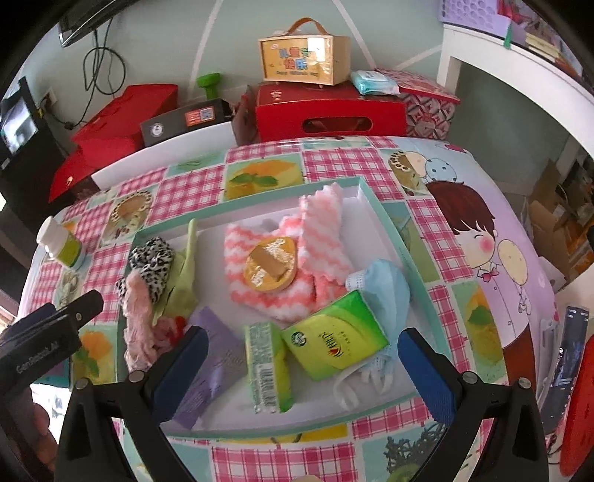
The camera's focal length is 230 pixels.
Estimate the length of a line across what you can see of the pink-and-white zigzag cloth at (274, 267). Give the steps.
Real span ≈ 10.7 cm
Endpoints: (229, 286), (341, 241)
Span in pixels = √((341 - 229)² + (286 - 241)²) = 121 px
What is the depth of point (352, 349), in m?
0.14
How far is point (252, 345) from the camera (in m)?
0.14
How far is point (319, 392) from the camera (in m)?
0.16
